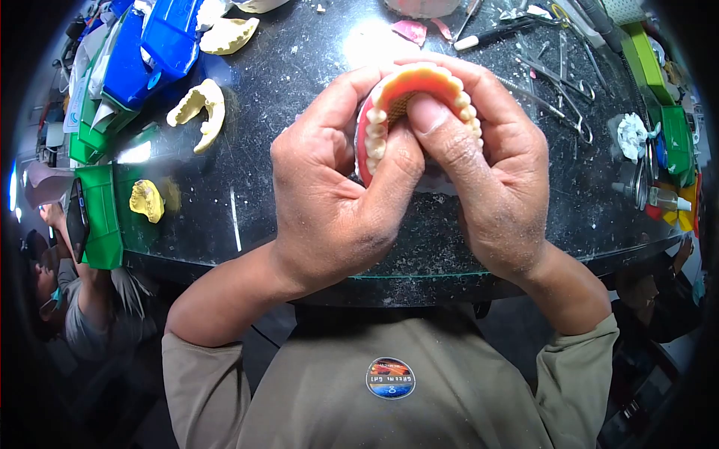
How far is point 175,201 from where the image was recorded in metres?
0.19

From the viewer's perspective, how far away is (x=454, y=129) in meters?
0.08

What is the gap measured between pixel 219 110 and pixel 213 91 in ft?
0.07

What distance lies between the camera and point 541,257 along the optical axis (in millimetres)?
110

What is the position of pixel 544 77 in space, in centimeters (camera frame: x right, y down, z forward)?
(18.2, -14.5, 14.6)

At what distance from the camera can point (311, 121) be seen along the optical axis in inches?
3.39

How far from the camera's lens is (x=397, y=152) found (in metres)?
0.09

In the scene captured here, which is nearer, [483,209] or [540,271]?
[483,209]

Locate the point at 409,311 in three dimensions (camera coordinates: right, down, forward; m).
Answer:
(0.056, 0.119, 0.279)

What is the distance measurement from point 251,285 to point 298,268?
4.8cm

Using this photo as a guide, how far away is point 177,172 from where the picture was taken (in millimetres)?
183

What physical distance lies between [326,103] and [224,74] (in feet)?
0.55

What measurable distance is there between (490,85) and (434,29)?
122 millimetres

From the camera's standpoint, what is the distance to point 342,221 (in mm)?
100

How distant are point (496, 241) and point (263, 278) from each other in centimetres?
13.1

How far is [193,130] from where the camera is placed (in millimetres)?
172

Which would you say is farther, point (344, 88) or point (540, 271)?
point (540, 271)

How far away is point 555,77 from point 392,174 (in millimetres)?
225

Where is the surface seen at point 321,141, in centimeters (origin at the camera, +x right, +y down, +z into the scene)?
(-1.8, -3.1, 8.8)

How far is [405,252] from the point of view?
0.19 m
